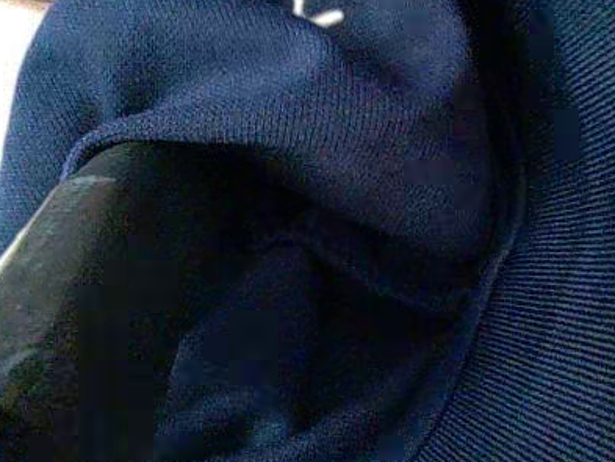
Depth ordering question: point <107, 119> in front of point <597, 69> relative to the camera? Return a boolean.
false
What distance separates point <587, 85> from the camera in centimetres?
about 7.1 cm
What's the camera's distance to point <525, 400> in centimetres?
about 8.1 cm
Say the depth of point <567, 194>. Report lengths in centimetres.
about 7.8 cm
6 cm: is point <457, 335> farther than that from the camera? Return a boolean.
true
